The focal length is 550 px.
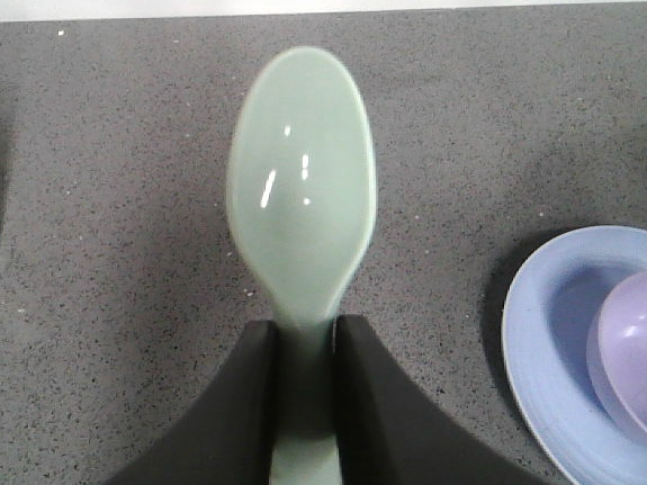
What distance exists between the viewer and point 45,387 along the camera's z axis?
15.02 inches

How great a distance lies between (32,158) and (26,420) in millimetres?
216

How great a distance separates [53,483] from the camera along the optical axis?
356 mm

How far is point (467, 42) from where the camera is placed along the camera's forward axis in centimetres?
58.9

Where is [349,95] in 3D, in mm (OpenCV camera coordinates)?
(6, -33, 123)

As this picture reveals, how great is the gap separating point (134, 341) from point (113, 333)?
1.7cm

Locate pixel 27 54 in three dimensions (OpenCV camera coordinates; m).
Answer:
(-0.280, -0.178, 0.516)

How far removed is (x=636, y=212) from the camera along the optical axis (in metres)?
0.51

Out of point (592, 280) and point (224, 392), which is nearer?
point (224, 392)

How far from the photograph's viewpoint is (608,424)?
15.92 inches

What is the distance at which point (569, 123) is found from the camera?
54.9 cm

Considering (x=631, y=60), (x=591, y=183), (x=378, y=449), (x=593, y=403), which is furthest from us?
(x=631, y=60)

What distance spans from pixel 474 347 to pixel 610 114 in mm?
297

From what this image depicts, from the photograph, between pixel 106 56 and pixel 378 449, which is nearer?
pixel 378 449

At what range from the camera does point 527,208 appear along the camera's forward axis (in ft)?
1.62

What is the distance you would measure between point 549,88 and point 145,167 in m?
0.40

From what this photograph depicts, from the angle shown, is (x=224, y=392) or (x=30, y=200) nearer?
(x=224, y=392)

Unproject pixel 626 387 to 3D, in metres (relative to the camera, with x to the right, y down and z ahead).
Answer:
(0.217, 0.104, 0.419)

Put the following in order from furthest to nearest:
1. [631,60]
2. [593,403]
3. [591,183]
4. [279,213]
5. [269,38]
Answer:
[631,60]
[269,38]
[591,183]
[593,403]
[279,213]

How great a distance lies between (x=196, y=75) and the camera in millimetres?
527

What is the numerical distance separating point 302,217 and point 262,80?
33 mm

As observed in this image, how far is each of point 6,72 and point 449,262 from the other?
1.423 feet

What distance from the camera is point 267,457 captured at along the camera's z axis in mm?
91
